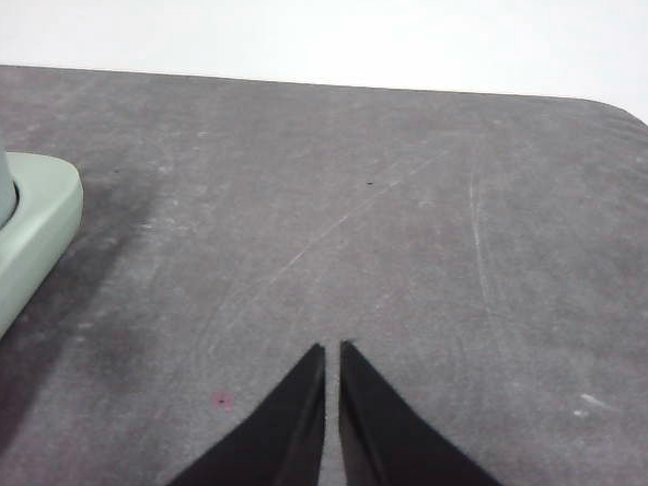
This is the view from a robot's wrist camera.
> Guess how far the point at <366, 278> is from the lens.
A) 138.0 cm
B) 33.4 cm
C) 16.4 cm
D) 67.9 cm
B
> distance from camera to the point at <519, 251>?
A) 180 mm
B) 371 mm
B
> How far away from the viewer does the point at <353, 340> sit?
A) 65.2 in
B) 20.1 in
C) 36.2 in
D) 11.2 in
D
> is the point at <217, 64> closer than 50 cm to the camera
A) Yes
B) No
B
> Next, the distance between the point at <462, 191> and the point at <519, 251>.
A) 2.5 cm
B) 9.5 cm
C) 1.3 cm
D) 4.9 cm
B
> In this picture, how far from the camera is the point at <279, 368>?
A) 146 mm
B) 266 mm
B
